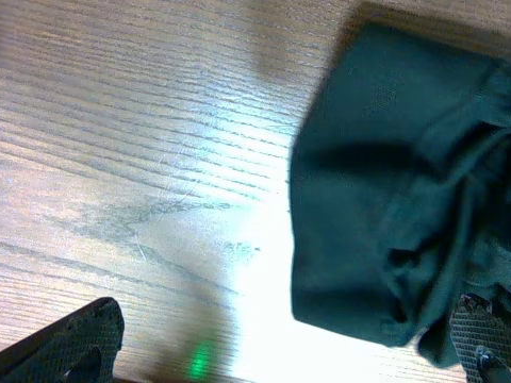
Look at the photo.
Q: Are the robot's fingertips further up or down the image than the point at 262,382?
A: up
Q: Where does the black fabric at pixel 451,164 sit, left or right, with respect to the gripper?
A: right
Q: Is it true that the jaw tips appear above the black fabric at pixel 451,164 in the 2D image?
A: no
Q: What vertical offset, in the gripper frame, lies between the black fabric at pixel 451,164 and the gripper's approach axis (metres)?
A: up: 0.001
